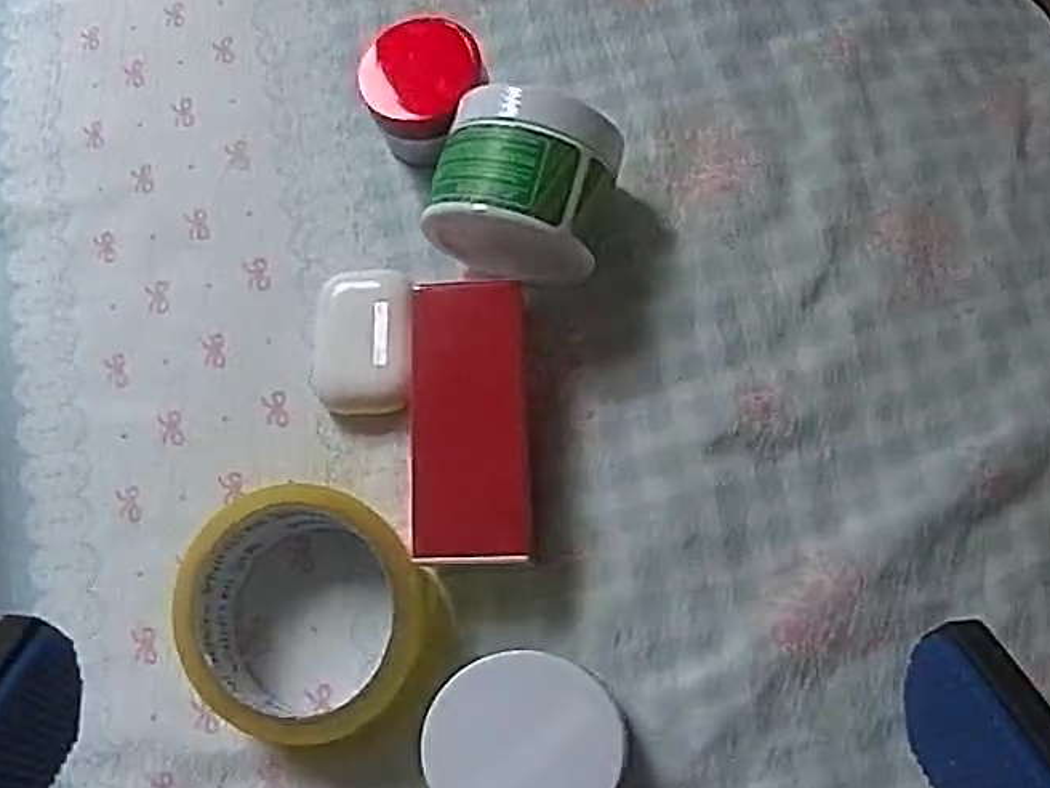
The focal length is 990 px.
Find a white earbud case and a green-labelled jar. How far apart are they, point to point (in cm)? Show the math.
White earbud case: at (357, 341), depth: about 38.8 cm
Green-labelled jar: at (522, 176), depth: about 34.7 cm
Gap across the image: about 8.6 cm
Depth gap = 38.8 - 34.7 = 4.1 cm
Distance = sqrt(gap across the image^2 + depth gap^2) = sqrt(8.6^2 + 4.1^2) = 9.5 cm
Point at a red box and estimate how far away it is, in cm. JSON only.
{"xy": [469, 415], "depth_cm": 35.4}
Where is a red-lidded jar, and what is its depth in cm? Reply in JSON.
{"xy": [423, 80], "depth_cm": 39.6}
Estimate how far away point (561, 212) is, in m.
0.349
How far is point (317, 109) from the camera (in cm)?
44.2
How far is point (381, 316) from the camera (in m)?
0.389
